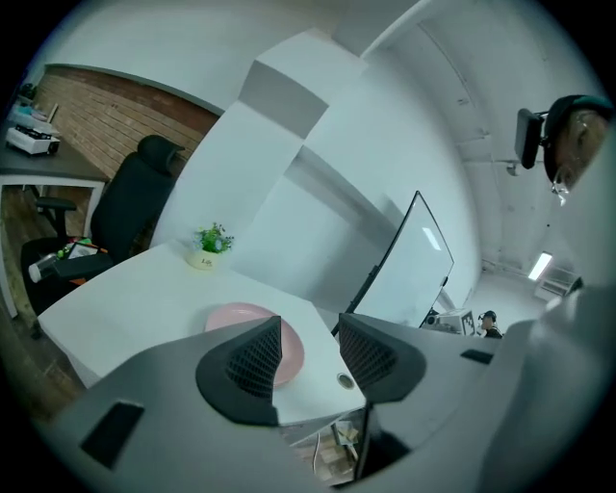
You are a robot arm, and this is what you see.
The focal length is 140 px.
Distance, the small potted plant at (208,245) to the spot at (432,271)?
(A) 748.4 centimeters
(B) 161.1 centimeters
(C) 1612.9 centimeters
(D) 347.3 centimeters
(B) 161.1 centimeters
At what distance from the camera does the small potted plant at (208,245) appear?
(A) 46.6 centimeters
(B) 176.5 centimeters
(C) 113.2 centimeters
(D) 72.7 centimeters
(A) 46.6 centimeters
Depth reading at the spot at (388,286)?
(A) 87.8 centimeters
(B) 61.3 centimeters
(A) 87.8 centimeters
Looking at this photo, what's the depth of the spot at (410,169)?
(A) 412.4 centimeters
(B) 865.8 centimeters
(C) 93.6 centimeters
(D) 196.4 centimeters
(C) 93.6 centimeters
